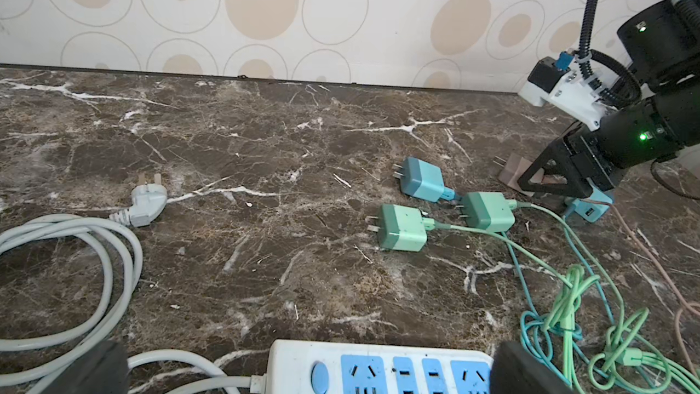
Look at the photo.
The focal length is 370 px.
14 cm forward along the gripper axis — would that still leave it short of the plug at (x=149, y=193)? Yes.
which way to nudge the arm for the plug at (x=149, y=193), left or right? Left.
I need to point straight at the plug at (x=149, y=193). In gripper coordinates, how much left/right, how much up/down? 14.6 cm left, 10.1 cm down.
